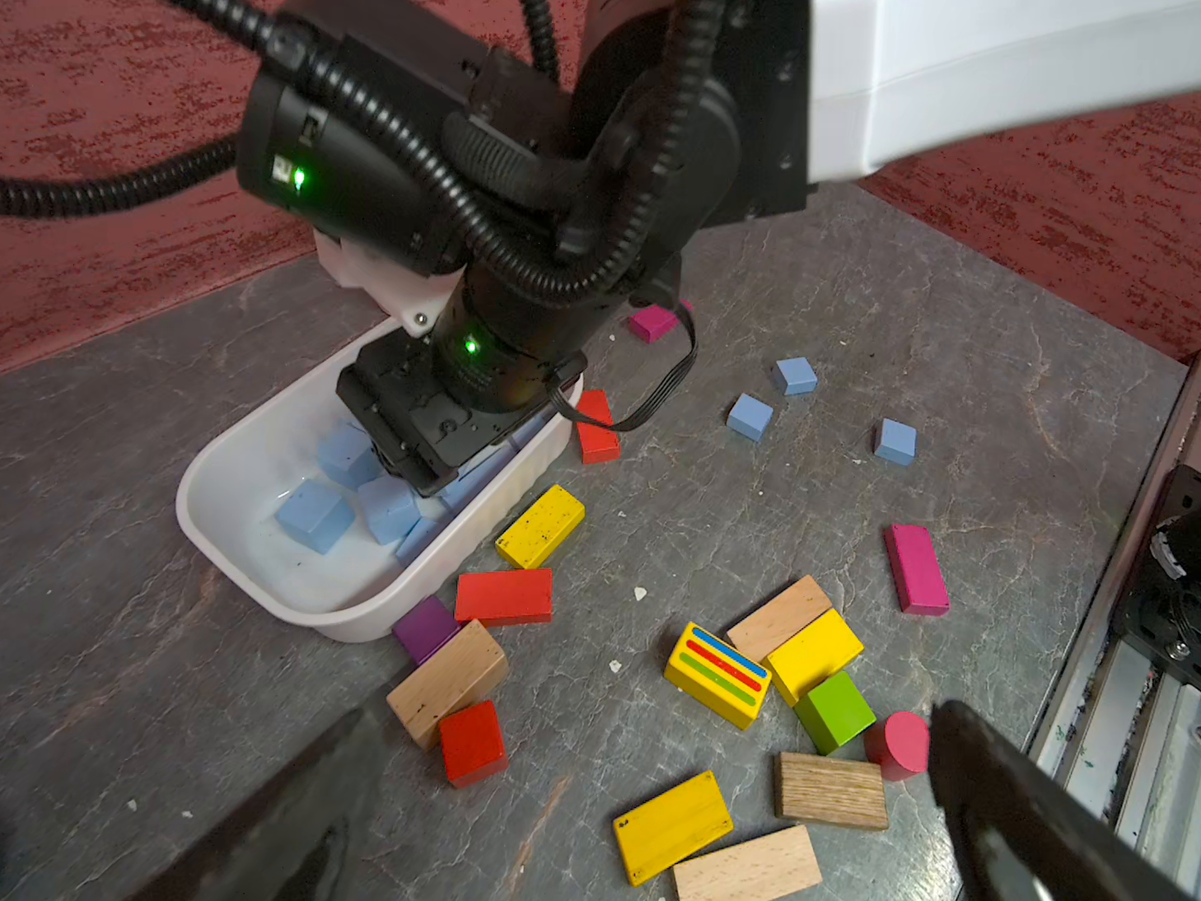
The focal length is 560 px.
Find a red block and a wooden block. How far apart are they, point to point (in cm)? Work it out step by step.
Red block: pixel (471, 732), depth ~ 29.9 cm
Wooden block: pixel (828, 790), depth ~ 31.0 cm
Offset in the image plane ~ 19.9 cm
Depth offset = 31.0 - 29.9 = 1.1 cm
Straight-line distance = sqrt(offset in the image plane**2 + depth offset**2) = sqrt(19.9**2 + 1.1**2) = 19.9 cm
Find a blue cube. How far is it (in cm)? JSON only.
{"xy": [317, 515], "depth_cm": 36.2}
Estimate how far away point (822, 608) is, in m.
0.375
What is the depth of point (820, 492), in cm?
44.8
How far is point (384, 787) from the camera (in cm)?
30.4
